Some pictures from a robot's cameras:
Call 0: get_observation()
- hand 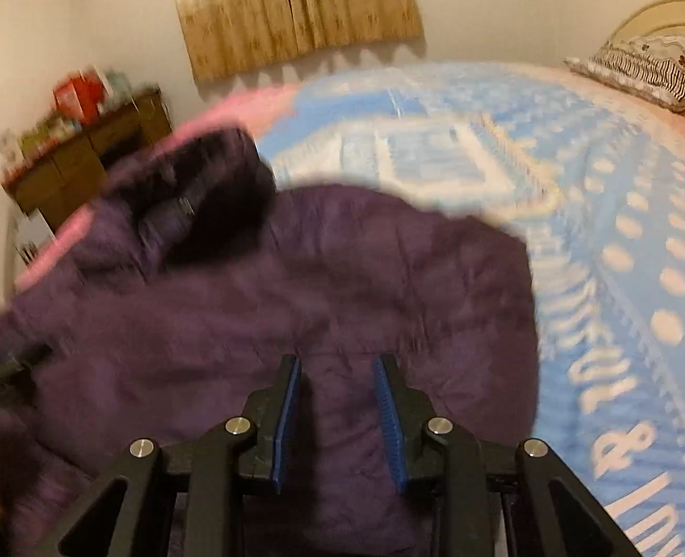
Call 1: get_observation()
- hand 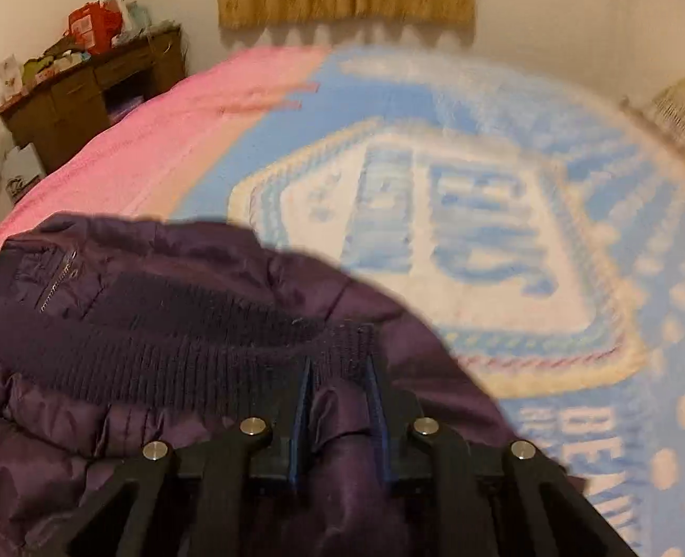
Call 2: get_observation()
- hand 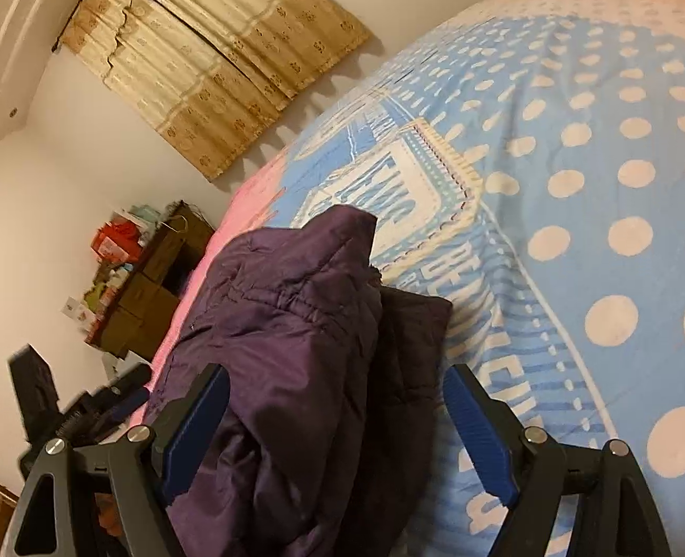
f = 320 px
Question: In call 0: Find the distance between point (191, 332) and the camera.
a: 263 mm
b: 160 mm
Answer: b

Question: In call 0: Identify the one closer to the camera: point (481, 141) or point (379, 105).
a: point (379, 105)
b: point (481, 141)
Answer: b

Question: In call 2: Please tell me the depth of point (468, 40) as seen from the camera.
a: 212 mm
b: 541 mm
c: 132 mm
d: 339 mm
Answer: b

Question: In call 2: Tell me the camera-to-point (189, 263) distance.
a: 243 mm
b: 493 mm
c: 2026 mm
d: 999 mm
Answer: c

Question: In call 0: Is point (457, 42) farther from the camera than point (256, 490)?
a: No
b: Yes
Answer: b

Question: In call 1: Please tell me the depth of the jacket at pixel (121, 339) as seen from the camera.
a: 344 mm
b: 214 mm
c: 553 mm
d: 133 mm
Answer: d

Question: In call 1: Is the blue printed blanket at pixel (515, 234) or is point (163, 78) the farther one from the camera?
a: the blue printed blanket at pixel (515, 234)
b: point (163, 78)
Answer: b

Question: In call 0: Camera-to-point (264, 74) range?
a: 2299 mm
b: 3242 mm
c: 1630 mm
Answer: c

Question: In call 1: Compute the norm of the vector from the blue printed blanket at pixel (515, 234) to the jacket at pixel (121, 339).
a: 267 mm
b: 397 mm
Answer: a

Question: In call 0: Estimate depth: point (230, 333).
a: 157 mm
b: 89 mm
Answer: a

